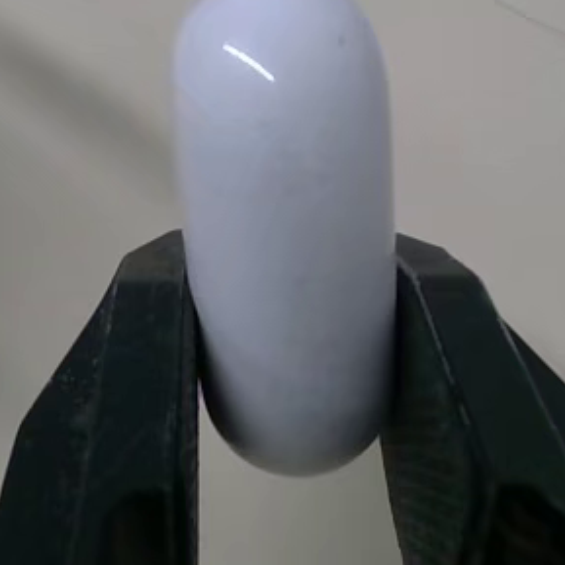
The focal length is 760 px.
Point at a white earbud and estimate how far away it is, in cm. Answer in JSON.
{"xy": [280, 77], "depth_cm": 6.6}
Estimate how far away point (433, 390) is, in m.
0.066
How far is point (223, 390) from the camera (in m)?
0.073
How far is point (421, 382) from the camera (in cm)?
7.0
